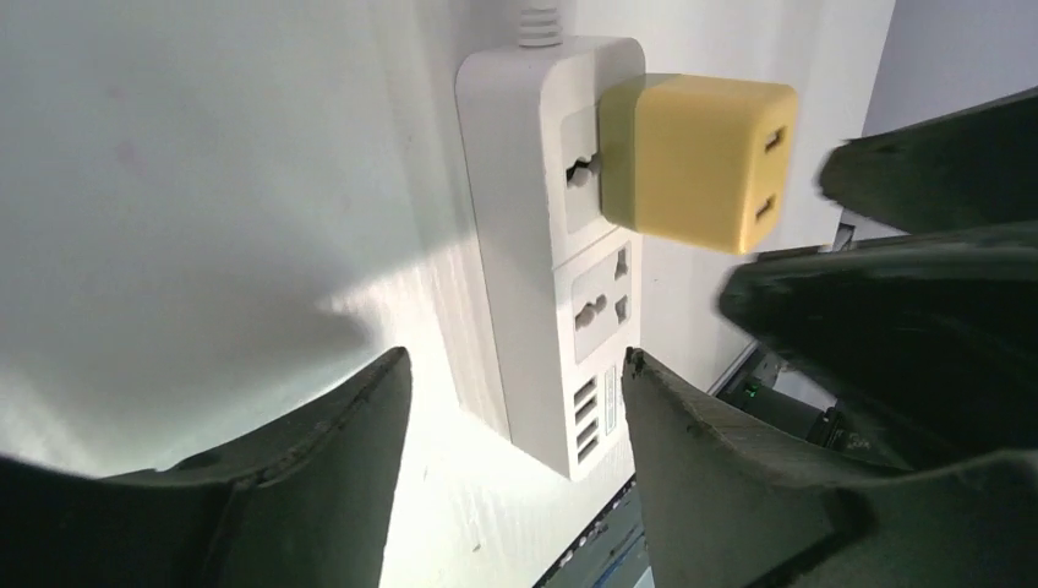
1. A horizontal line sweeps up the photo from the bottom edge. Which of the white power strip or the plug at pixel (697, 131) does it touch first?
The white power strip
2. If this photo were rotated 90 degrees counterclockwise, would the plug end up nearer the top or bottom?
Top
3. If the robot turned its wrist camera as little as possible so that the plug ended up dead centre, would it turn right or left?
Right
